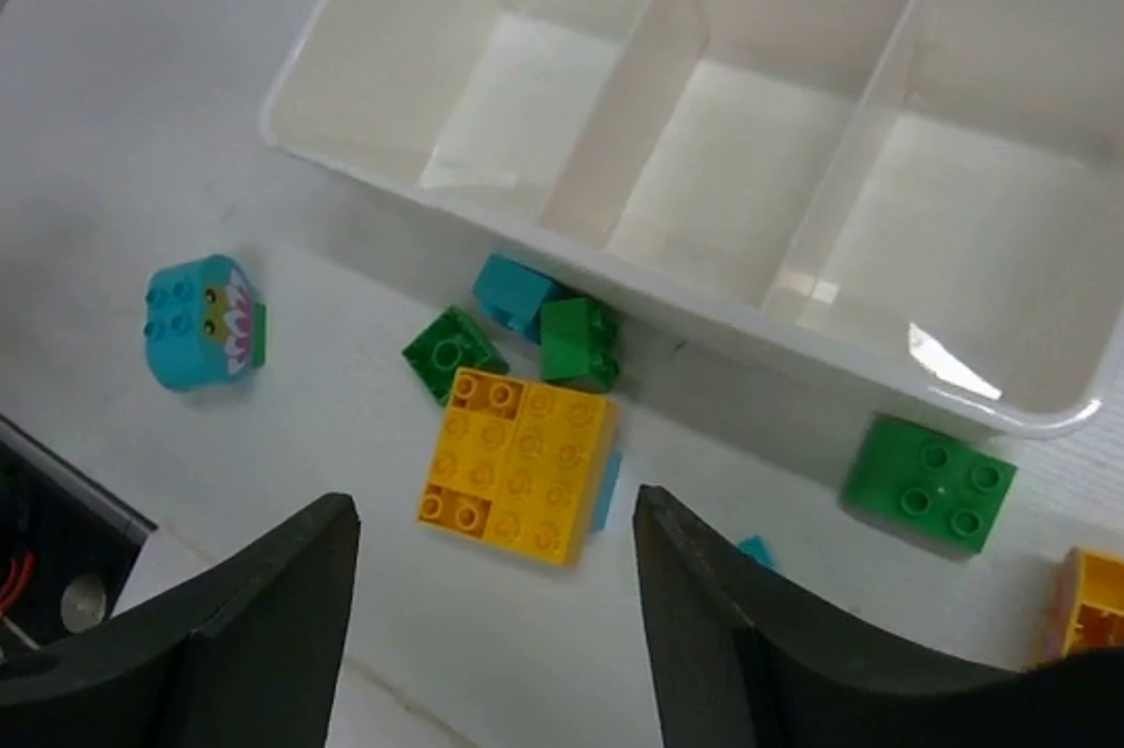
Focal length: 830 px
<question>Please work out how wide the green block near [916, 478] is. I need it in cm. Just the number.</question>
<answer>3.2</answer>
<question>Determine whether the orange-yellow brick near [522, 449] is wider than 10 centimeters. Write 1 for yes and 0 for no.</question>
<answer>0</answer>
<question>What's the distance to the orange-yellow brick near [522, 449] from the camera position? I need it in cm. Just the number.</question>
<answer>30.9</answer>
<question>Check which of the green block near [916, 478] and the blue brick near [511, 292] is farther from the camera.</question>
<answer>blue brick</answer>
